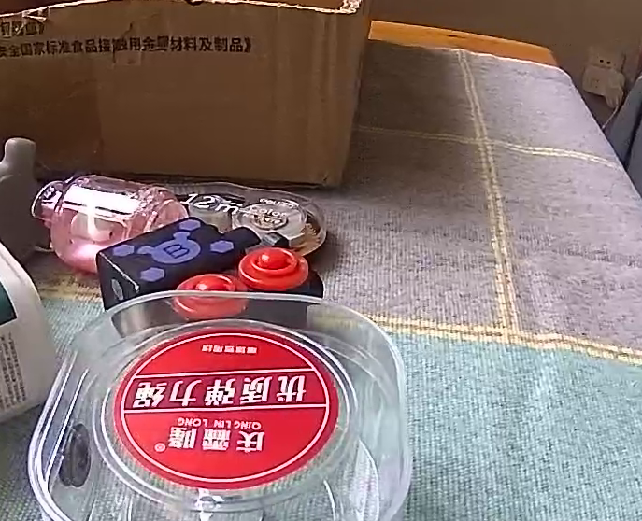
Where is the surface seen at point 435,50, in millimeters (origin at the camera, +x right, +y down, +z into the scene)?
(80, -151, 477)

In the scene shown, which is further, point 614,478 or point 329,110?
point 329,110

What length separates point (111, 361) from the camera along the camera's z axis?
131 millimetres

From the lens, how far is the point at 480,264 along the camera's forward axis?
0.825 ft

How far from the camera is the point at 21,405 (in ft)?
0.554

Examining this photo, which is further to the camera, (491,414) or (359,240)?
(359,240)

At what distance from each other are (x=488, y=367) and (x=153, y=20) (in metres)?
0.171

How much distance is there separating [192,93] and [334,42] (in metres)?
0.057

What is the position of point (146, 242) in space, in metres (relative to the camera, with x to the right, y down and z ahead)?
(-0.051, -0.006, 0.202)

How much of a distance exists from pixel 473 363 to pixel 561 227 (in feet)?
0.333

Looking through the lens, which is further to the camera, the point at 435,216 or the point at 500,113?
the point at 500,113

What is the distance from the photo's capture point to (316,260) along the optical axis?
247 millimetres

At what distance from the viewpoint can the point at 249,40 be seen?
0.248 metres

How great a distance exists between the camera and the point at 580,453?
178 millimetres

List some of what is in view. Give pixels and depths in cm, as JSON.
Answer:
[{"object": "cardboard box", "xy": [121, 74], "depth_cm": 25.8}, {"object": "round red label", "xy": [223, 438], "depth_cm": 11.6}]

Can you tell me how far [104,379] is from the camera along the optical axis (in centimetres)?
12.7

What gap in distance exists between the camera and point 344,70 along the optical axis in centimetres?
25.6

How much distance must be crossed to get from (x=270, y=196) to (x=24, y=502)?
6.33 inches
